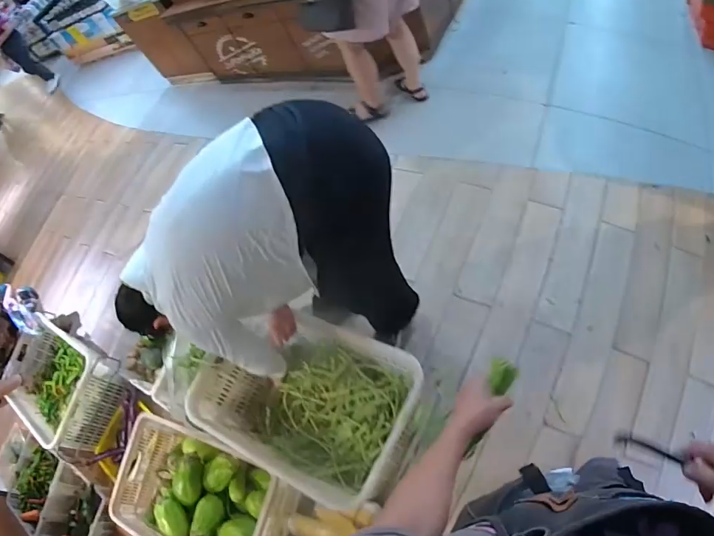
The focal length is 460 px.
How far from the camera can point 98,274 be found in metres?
2.43

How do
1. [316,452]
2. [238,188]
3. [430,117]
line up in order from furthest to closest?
[430,117] > [316,452] > [238,188]

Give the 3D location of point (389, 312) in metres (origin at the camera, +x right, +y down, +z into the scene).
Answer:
(0.109, 0.148, 1.530)

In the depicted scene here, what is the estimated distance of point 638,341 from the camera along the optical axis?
1.38 meters

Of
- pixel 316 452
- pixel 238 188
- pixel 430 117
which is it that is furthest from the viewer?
pixel 430 117

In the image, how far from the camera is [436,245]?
1769mm

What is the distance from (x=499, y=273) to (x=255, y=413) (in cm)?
103.8

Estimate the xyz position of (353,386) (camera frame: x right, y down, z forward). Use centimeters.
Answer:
(-0.9, 34.9, 131.3)

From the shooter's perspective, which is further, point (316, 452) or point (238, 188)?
point (316, 452)

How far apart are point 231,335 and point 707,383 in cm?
158.1

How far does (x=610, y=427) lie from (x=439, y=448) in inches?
43.48

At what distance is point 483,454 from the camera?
4.464 ft

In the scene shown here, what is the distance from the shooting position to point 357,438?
1246 millimetres

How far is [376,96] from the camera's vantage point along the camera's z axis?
7.196 feet

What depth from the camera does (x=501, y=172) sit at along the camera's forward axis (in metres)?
1.96

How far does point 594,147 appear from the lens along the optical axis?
6.080 feet

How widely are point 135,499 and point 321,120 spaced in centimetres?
143.0

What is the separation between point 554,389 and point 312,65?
6.752ft

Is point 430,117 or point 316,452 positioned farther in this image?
point 430,117

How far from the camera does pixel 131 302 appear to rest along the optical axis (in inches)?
42.44

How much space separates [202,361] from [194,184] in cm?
73.0

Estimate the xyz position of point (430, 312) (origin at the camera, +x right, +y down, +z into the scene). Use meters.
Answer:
(0.264, 0.156, 1.615)
